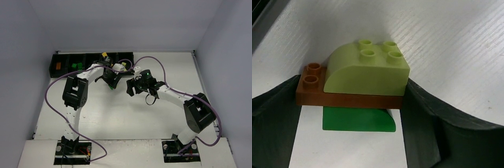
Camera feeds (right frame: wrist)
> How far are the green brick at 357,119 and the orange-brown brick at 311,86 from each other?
3.5 cm
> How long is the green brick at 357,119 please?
4.4 cm
